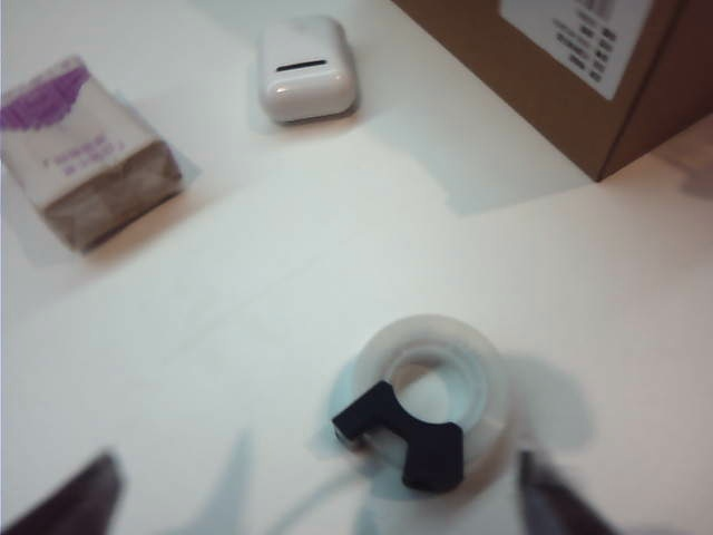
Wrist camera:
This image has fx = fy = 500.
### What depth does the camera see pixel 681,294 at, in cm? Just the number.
17.6

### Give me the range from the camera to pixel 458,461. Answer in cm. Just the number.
14.4

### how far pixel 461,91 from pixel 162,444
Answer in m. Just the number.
0.187

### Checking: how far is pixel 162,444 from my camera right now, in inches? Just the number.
6.5

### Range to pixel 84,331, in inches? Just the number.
7.5

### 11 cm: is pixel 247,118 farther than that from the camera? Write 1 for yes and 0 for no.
1

